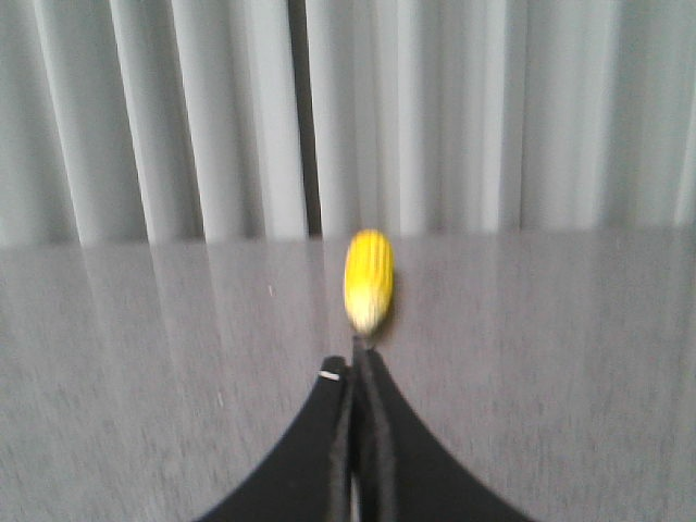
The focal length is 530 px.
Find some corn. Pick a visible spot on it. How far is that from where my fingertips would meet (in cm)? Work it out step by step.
Where the fingertips would meet: at (358, 395), depth ≈ 11.7 cm
Corn: at (368, 277), depth ≈ 48.9 cm
Ahead = object depth - fingertip depth = 48.9 - 11.7 = 37.2 cm
Right of the fingertips ≈ 1.9 cm
Down from the fingertips ≈ -0.5 cm
Distance = sqrt(ahead^2 + right^2 + down^2) = sqrt(37.2^2 + 1.9^2 + (-0.5)^2) = 37.3 cm
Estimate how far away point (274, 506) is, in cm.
6.4
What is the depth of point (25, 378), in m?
0.430
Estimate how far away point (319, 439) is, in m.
0.080
